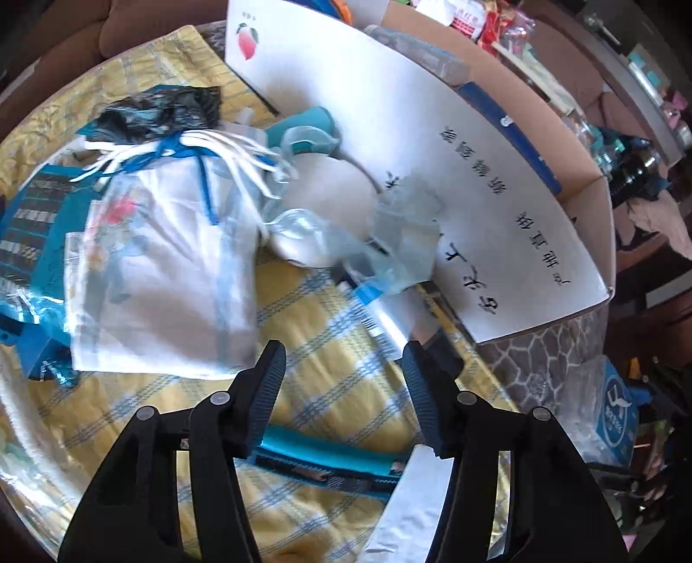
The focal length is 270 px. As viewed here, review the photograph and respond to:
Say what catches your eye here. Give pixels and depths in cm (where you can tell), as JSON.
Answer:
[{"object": "white box", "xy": [498, 217], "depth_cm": 11.4}, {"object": "clear plastic wrapper", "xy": [389, 234]}, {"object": "blue pen", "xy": [329, 464], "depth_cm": 11.7}, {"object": "white pouch", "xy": [164, 269], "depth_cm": 9.9}]

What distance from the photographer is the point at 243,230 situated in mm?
122

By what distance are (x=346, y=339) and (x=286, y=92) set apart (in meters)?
0.199

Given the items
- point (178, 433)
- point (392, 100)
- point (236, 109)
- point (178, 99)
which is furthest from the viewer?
point (236, 109)

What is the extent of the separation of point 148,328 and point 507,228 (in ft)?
0.567

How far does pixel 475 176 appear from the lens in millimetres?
112

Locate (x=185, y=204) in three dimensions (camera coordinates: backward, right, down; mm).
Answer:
(-105, -73, -35)

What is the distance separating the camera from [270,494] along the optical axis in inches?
4.16

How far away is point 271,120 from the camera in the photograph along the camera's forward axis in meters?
0.199

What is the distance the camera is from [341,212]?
14.4cm

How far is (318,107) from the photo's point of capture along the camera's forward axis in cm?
16.2

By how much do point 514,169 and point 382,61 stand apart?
0.087 meters

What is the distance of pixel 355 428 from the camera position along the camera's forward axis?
134 millimetres

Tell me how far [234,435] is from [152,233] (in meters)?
0.092

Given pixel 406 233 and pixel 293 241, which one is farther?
pixel 293 241

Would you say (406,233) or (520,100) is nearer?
(406,233)

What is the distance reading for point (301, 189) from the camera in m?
0.140

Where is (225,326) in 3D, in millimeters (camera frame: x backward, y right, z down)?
(-113, -54, 21)
